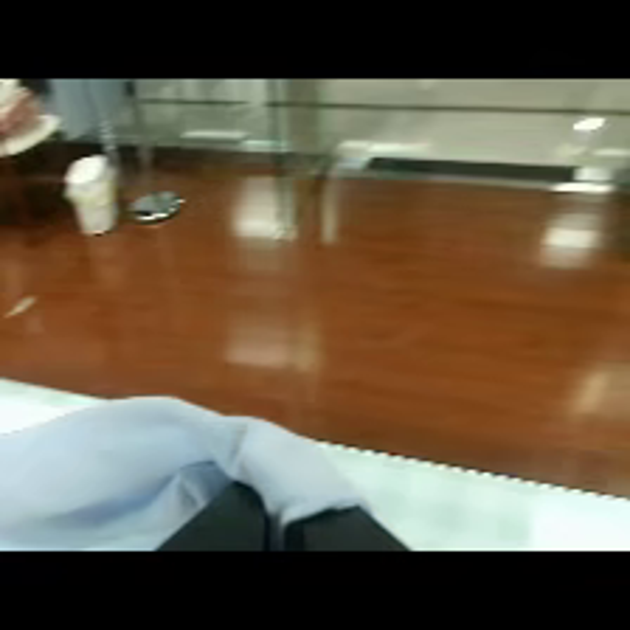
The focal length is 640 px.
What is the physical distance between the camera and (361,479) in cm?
84.6

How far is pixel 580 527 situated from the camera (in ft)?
2.52

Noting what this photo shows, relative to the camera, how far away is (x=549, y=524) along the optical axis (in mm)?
775

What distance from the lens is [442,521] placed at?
0.79 meters

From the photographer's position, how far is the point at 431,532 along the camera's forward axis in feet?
2.56

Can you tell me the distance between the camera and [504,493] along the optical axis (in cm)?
81.2

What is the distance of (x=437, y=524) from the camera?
78.6 centimetres

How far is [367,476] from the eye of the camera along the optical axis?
848mm

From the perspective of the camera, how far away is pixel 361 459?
0.87m
